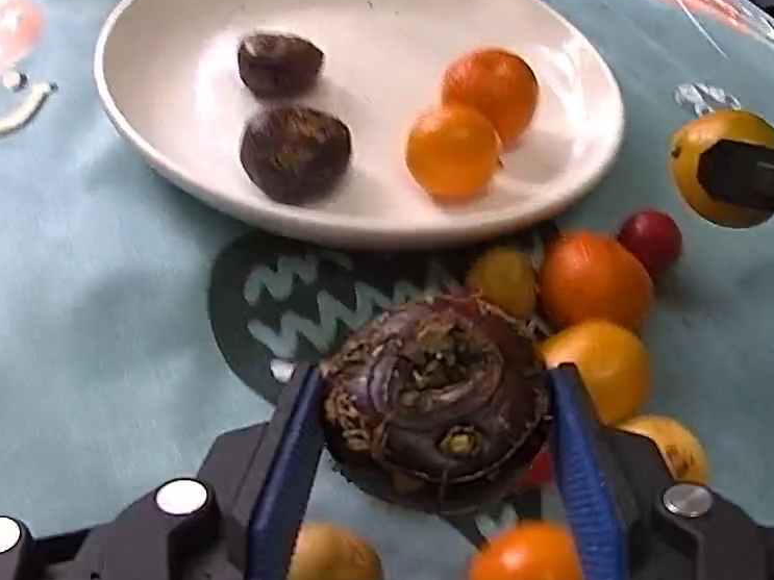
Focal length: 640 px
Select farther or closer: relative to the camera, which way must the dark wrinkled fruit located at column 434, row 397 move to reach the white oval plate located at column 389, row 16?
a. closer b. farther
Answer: b.
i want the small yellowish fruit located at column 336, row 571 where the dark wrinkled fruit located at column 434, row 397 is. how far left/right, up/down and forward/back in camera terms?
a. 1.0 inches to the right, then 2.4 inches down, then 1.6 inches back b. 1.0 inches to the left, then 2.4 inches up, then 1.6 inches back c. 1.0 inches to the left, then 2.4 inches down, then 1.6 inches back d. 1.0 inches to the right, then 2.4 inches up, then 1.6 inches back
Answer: d.
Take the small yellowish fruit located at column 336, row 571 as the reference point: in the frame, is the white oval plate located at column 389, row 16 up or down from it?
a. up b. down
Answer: a.
